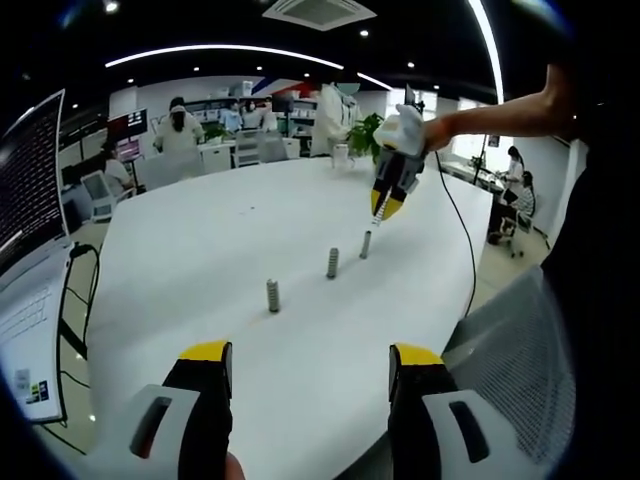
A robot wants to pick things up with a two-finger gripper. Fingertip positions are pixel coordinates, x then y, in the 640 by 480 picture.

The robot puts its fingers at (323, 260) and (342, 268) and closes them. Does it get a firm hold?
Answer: Yes

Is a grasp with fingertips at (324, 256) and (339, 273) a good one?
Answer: Yes

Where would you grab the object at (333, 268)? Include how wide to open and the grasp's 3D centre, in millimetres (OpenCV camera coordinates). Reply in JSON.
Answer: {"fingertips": [[316, 267], [347, 262]], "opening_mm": 56, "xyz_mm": [30, 26, 357]}

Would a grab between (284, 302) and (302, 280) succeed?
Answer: No

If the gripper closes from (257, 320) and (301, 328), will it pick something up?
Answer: No

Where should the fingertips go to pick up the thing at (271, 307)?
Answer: [[265, 307], [281, 289]]

